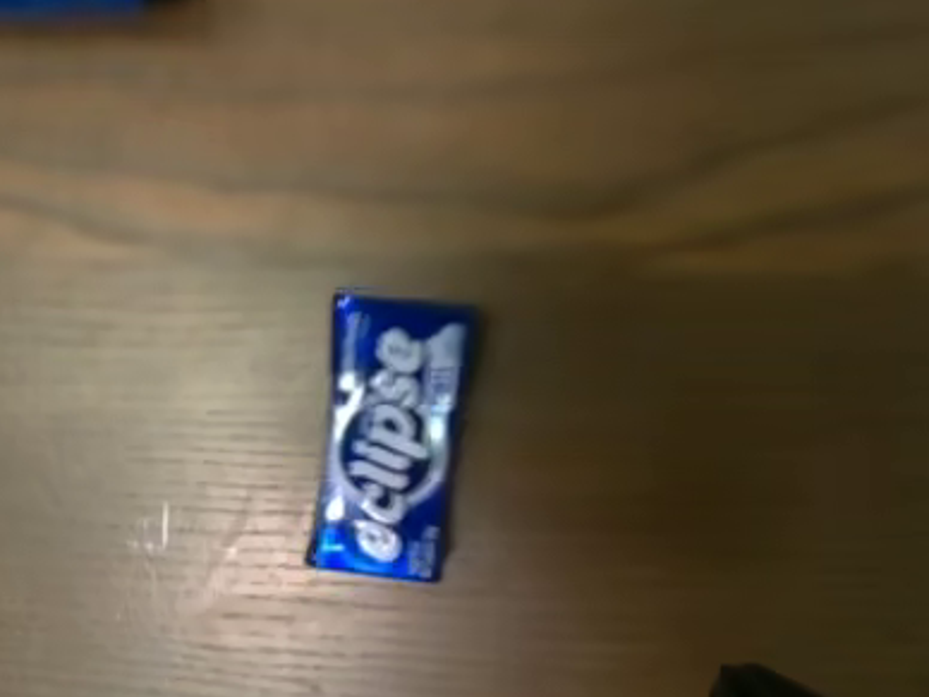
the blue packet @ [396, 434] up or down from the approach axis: Down.
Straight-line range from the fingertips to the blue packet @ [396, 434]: 113mm.
